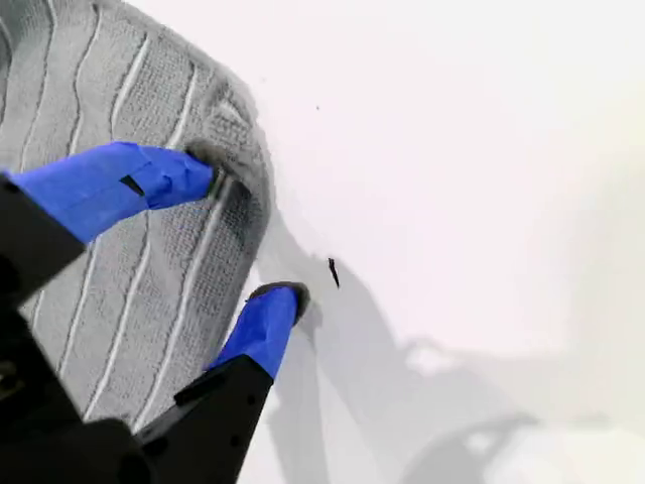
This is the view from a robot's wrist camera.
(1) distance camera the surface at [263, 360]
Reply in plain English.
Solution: Along the camera's viewing axis, the surface at [263, 360] is 0.105 metres out.
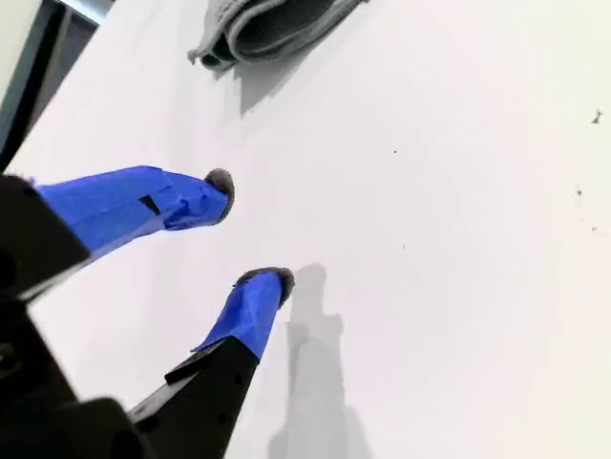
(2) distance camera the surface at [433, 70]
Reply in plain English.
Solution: Along the camera's viewing axis, the surface at [433, 70] is 0.142 metres out.
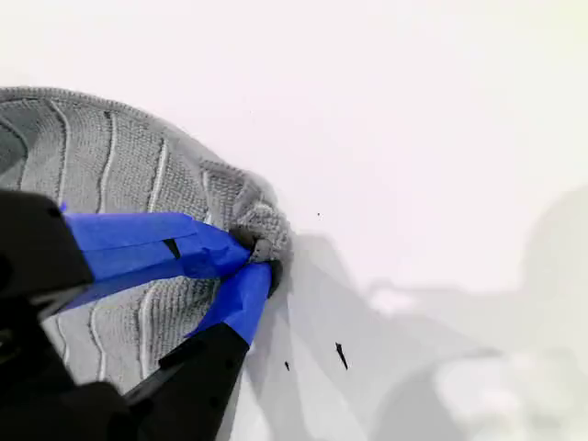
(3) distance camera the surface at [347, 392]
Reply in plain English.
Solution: Along the camera's viewing axis, the surface at [347, 392] is 0.137 metres out.
